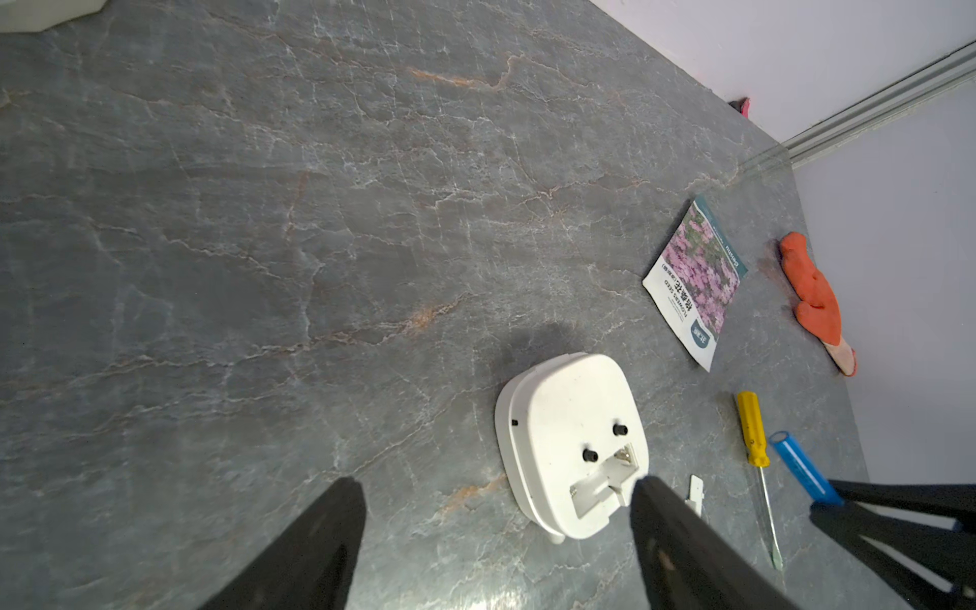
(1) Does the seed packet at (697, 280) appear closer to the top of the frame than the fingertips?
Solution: Yes
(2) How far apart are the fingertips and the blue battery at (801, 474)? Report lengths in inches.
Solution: 9.2 inches
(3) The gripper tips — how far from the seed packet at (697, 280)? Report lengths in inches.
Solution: 13.6 inches
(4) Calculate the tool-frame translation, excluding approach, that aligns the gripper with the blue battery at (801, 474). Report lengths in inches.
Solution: Right: 7.7 inches; down: 3.9 inches
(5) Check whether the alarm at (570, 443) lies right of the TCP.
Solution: Yes
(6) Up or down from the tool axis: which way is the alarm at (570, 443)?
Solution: Down
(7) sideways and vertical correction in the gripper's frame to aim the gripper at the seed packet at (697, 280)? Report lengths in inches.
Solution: Right: 8.5 inches; down: 2.2 inches
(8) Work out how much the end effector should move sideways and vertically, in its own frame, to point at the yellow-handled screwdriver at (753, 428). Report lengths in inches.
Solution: Right: 10.4 inches; down: 6.9 inches
